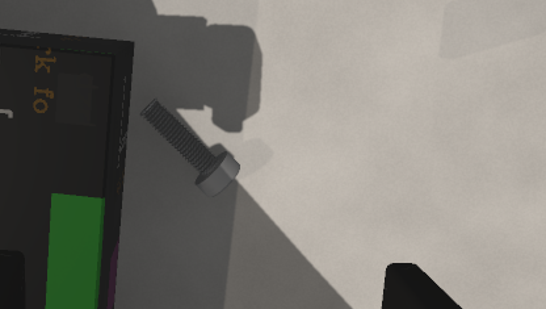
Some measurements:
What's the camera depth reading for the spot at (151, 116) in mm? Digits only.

185

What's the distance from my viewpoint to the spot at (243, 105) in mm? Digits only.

199

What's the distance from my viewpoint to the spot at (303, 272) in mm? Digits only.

217

